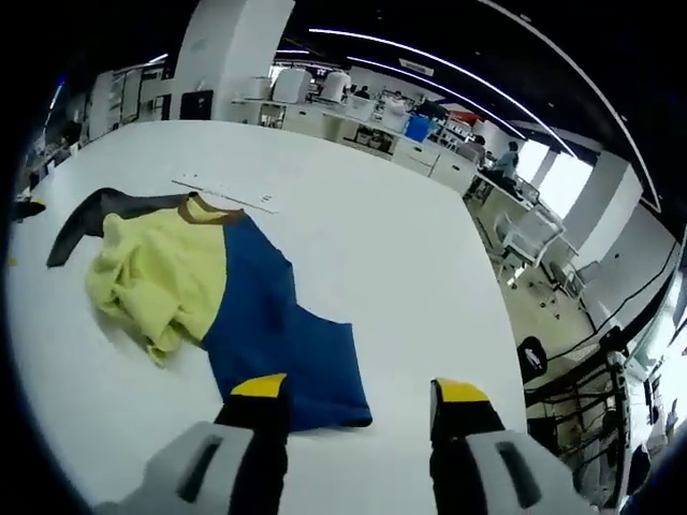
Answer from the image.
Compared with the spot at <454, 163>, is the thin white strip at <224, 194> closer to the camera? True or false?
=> true
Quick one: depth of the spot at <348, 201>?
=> 0.449m
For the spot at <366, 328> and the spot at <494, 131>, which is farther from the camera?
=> the spot at <494, 131>
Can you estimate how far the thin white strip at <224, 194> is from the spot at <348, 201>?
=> 0.247m
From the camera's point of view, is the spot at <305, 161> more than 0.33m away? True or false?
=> true
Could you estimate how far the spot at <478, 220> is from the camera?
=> 2.947m
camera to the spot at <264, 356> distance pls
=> 0.180m
